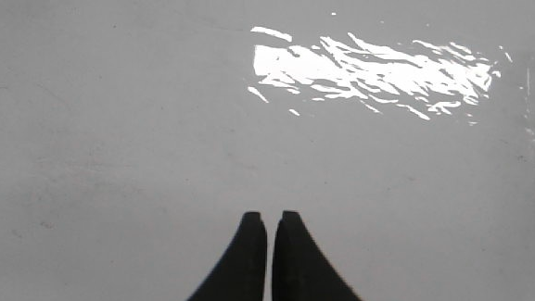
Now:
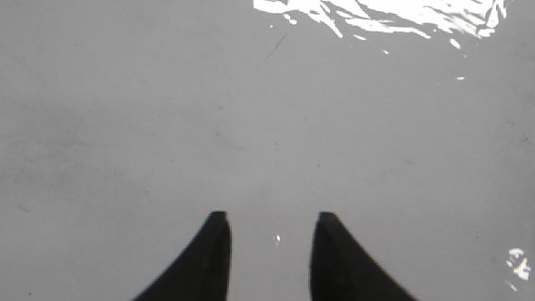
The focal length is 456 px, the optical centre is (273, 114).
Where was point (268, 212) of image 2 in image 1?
hidden
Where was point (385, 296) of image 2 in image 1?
on the gripper
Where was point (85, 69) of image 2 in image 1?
[109, 98]
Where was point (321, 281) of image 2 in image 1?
on the gripper
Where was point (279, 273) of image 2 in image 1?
hidden
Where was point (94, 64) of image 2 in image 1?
[117, 93]
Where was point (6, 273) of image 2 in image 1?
[26, 288]
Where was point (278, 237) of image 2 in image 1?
hidden
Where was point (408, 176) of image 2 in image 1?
[411, 191]
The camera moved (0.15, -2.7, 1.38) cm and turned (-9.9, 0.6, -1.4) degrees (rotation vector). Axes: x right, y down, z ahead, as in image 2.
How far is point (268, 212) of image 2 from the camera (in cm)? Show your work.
Same point in image 1: hidden, so can't triangulate
Depth ~ 19.1 cm
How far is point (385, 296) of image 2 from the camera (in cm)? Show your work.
Same point in image 1: it moves with the camera, so can't triangulate
Depth ~ 7.7 cm
